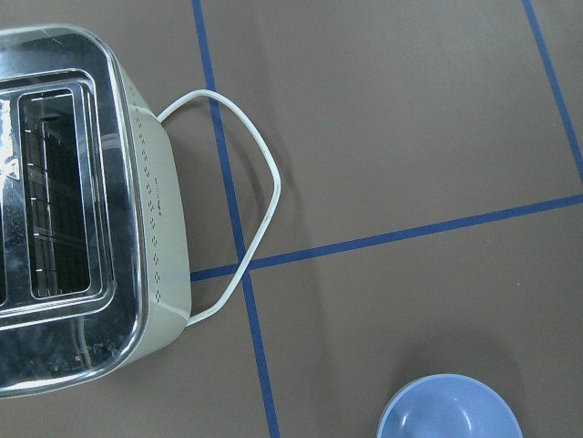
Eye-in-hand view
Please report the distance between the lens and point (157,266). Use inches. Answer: about 12.2 in
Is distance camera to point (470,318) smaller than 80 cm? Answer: yep
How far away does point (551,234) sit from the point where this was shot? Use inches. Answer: about 18.6 in
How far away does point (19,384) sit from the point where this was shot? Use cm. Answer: about 25.7 cm
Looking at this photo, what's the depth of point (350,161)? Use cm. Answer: about 47.9 cm
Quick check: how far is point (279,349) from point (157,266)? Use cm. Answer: about 18.8 cm
